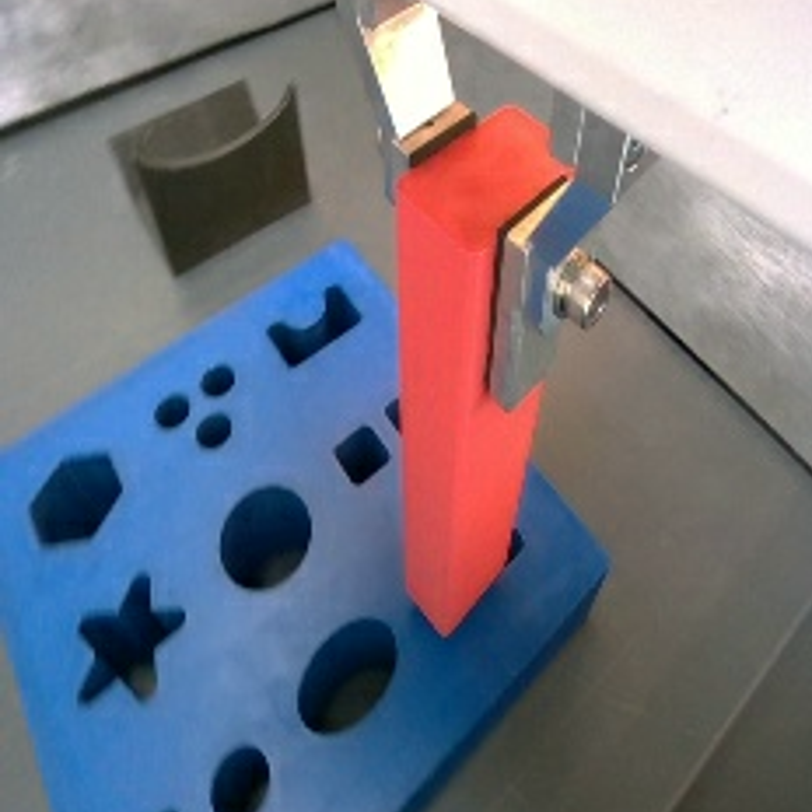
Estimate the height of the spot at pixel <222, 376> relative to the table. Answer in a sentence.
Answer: It's 44 mm up.
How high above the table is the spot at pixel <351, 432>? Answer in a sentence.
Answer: Its height is 50 mm.
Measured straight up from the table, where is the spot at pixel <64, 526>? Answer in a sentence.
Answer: It's 25 mm up.
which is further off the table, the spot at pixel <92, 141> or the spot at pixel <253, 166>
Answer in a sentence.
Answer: It's the spot at pixel <253, 166>.
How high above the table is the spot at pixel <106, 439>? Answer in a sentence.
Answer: It's 50 mm up.
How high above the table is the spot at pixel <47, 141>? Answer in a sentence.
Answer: It's 0 mm up.
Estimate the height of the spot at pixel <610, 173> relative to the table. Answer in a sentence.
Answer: Its height is 226 mm.
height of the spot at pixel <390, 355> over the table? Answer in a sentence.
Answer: Its height is 50 mm.
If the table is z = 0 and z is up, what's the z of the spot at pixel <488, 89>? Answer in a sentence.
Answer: It's 27 mm up.
